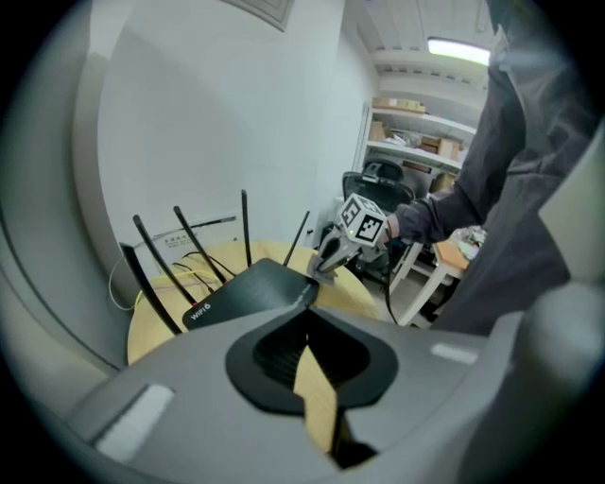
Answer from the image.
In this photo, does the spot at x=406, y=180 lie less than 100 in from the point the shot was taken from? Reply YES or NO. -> YES
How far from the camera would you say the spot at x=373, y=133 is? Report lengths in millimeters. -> 1330 mm
